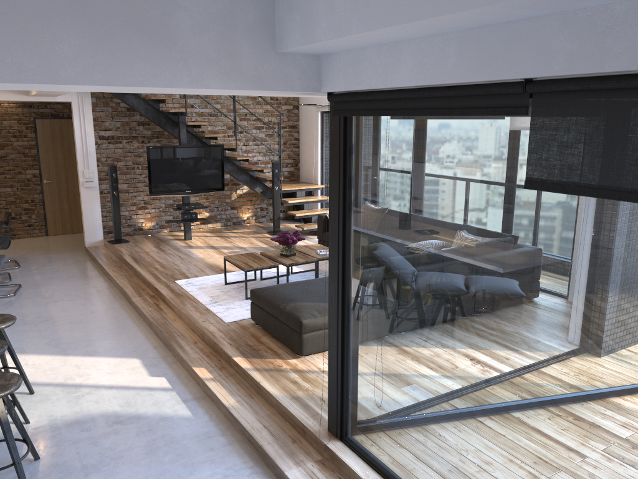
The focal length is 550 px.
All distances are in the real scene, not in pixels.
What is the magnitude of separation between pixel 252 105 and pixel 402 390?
22.6 feet

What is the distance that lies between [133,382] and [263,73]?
2982 mm

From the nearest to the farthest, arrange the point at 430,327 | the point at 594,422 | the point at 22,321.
the point at 594,422 < the point at 430,327 < the point at 22,321

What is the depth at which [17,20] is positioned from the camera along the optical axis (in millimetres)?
2119

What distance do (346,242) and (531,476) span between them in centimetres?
147

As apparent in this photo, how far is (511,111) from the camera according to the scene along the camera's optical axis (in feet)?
6.37

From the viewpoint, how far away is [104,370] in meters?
4.78

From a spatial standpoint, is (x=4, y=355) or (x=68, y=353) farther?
(x=68, y=353)

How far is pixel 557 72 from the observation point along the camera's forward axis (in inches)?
67.1

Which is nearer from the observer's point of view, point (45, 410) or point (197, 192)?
point (45, 410)

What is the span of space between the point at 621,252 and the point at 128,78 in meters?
2.02

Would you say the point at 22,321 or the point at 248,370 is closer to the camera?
the point at 248,370

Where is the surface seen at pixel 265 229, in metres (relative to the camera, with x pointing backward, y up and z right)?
(-9.75, 0.32, -0.94)

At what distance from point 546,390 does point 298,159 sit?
886cm

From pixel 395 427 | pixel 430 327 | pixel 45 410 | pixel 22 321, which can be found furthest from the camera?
pixel 22 321

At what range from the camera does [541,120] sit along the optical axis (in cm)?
185

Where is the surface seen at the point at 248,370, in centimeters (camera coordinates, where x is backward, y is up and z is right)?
(-433, -96, -55)

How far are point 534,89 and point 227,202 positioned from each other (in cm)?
851

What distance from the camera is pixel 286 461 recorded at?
334 centimetres

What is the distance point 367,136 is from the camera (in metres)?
2.84

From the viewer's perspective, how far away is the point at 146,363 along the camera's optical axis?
490cm

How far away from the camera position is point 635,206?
1.72m

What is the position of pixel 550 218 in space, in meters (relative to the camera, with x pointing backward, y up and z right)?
(-1.98, 0.11, 0.83)
